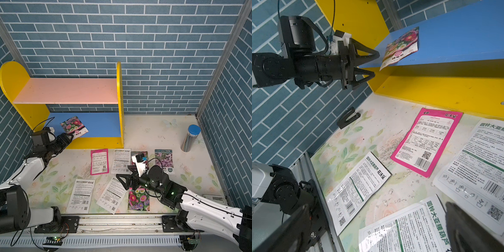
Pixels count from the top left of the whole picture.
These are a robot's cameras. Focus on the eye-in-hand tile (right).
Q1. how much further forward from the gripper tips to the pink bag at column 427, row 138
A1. 24.7 cm

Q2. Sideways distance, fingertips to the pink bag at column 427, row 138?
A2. Right by 12.9 cm

